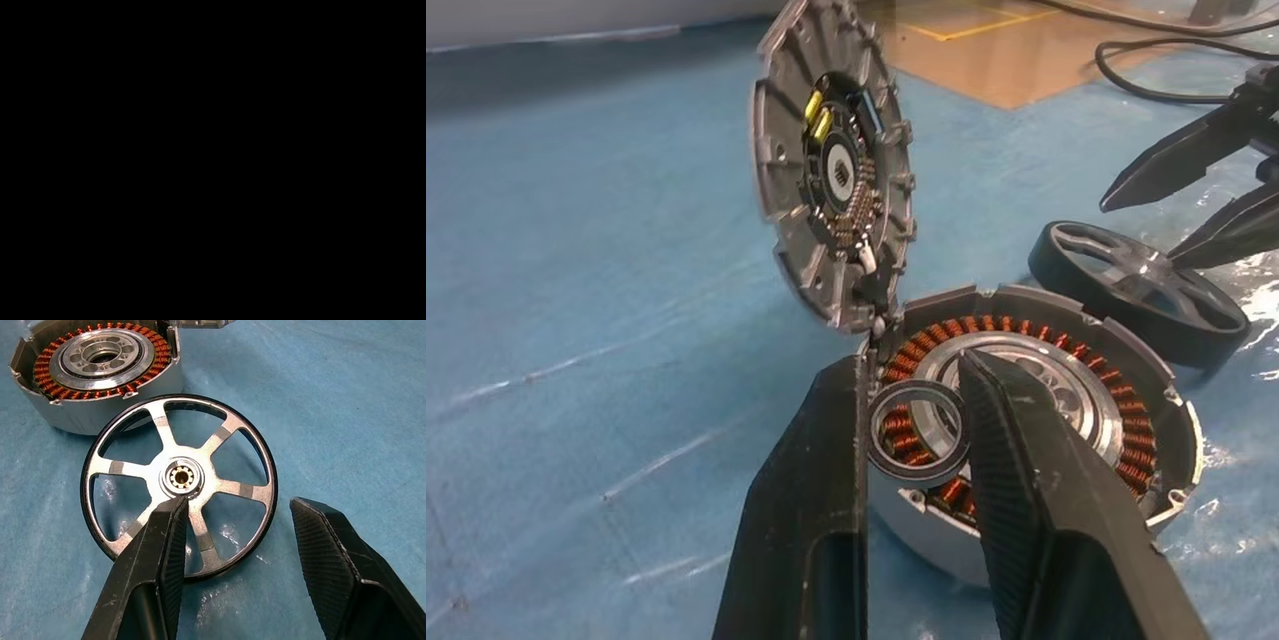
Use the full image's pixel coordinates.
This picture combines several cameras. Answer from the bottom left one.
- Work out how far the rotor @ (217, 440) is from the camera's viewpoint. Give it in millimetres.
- Around 115 mm.
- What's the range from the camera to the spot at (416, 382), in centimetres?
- Close to 18.0 cm.
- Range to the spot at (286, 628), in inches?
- Approximately 4.1 in.
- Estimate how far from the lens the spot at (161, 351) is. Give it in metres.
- 0.155 m or so.
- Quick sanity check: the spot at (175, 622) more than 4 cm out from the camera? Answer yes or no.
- Yes
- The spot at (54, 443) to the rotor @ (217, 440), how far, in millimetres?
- 101 mm or so.
